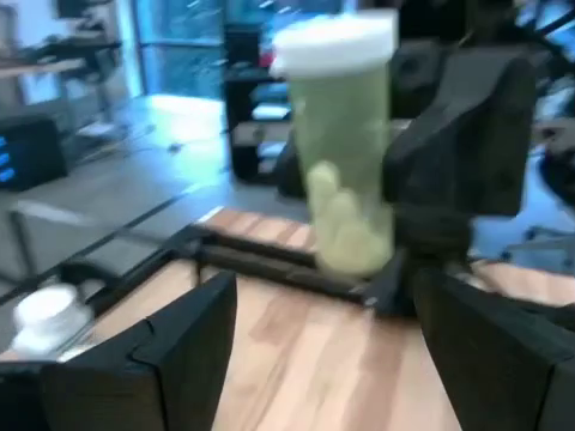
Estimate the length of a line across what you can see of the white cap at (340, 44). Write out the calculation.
Actual size ≈ 2.5 cm
Endpoints: (275, 51), (395, 39)
Size in the image = √((395 - 275)² + (51 - 39)²) = 121 px
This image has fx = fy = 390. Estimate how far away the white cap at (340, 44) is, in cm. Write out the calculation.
Distance = focal length · actual size / size in the image = 390 · 2.5 / 121 = 8.1 cm
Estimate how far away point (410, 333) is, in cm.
46.5
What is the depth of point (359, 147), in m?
0.092
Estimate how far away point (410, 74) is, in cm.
16.5
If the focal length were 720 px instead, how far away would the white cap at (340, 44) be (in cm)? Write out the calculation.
Distance = focal length · actual size / size in the image = 720 · 2.5 / 121 = 14.9 cm
